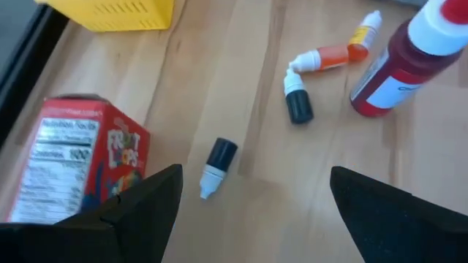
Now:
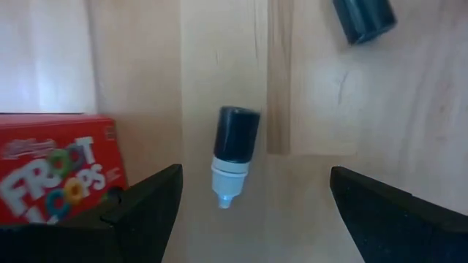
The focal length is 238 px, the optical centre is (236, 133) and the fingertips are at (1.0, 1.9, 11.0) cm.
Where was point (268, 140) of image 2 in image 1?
[239, 166]
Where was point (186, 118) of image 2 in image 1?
[195, 142]
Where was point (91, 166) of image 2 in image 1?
[135, 151]
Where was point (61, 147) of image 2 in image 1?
[129, 131]
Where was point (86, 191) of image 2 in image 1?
[128, 161]
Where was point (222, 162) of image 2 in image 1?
[210, 167]
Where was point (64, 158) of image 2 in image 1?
[128, 138]
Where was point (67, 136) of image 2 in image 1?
[132, 129]
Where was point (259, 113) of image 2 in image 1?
[237, 146]
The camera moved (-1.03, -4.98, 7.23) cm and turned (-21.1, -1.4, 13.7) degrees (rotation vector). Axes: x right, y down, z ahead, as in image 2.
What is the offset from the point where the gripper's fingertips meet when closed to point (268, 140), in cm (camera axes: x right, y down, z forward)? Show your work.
Match in image 1: (239, 166)
Lens distortion: small
Without the rotation = (239, 166) rotated by (21.1, 1.4, -13.7) degrees = (242, 76)
Parallax in y = 76 - 140 = -64 px
Pixels from centre = 76 - 133 = -57 px
Depth = (focal length * move down - pixels from centre * move ahead) / parallax = (238 * (-4.98) - (-57) * 7.23) / (-64) = (-1185.24 - (-412.11)) / (-64) = -773.13 / (-64) = 12.1 cm
Right of the camera = (x - centre x) * depth / focal length = (268 - 236) * 12.1 / 238 = 1.6 cm
Down from the camera = (y - centre y) * depth / focal length = (140 - 133) * 12.1 / 238 = 0.4 cm
From the fingertips = (right, down, depth) - fingertips = (1.6, 0.4, 12.1) - (1.0, 1.9, 11.0) = (0.6, -1.5, 1.1) cm
Between the fingers? no
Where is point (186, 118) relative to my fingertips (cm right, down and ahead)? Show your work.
Match in image 1: (195, 142)
Lens distortion: small
Without the rotation = (195, 142) rotated by (21.1, 1.4, -13.7) degrees = (192, 62)
Parallax in y = 62 - 118 = -56 px
Pixels from centre = 62 - 133 = -71 px
Depth = (focal length * move down - pixels from centre * move ahead) / parallax = (238 * (-4.98) - (-71) * 7.23) / (-56) = (-1185.24 - (-513.33)) / (-56) = -671.91 / (-56) = 12.0 cm
Right of the camera = (x - centre x) * depth / focal length = (186 - 236) * 12.0 / 238 = -2.5 cm
Down from the camera = (y - centre y) * depth / focal length = (118 - 133) * 12.0 / 238 = -0.8 cm
From the fingertips = (right, down, depth) - fingertips = (-2.5, -0.8, 12.0) - (1.0, 1.9, 11.0) = (-3.5, -2.7, 1.0) cm
Between the fingers? no
